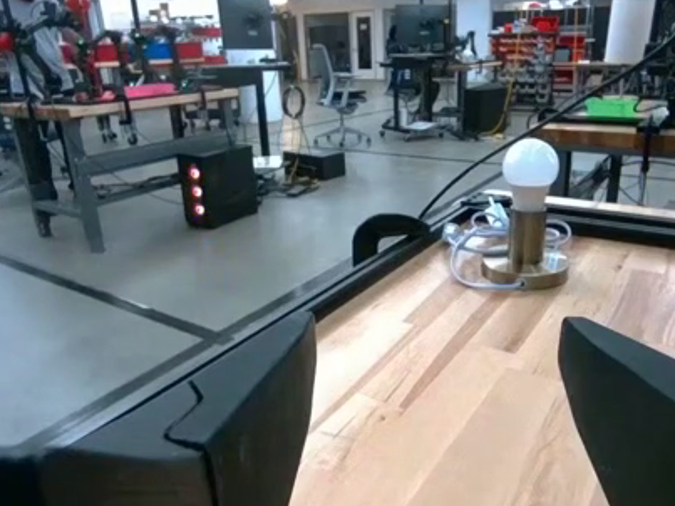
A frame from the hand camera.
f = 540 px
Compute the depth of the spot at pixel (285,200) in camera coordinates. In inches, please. 149.0 in
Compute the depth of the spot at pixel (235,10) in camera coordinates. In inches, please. 144.3 in
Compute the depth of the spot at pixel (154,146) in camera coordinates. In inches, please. 126.9 in
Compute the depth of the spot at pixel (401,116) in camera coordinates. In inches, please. 198.3 in
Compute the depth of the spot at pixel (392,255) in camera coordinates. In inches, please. 25.6 in
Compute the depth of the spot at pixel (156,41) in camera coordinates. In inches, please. 124.6 in
